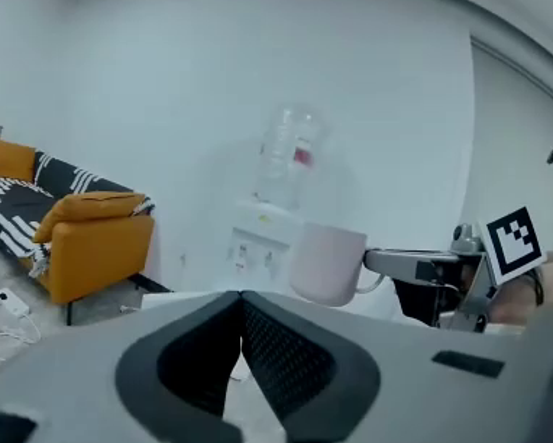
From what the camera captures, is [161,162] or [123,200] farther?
[161,162]

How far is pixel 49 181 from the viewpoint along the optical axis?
122.9 cm

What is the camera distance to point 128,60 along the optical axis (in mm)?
1192

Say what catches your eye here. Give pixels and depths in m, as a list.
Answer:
- cup (324, 262): 0.260 m

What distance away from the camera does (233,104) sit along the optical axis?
118.8 cm

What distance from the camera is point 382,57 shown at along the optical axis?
1.086m

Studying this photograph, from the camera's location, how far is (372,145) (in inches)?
45.60

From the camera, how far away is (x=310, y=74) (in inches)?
44.71

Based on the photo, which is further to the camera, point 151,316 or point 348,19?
point 348,19

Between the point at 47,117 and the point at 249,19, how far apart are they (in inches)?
85.18

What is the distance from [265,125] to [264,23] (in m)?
0.759

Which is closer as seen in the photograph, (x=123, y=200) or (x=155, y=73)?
(x=123, y=200)

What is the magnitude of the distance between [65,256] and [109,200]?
1.116ft

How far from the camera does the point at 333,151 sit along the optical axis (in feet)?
3.870

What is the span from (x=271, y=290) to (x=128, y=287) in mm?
1087

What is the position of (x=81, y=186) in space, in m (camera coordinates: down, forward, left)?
(-0.220, 1.232, 1.446)

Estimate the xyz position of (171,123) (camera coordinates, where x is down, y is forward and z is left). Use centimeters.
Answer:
(-63.6, 122.7, 68.0)

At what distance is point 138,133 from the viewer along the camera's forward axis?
1251 millimetres
